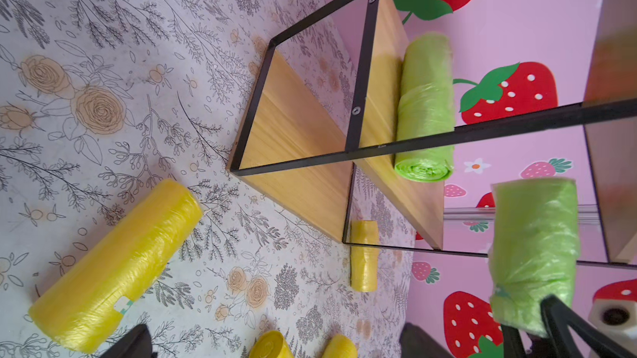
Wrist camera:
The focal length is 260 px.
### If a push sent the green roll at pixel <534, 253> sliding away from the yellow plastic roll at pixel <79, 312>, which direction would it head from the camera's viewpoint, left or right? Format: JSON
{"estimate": "right"}

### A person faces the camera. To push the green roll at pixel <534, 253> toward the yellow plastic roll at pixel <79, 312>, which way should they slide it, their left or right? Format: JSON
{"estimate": "right"}

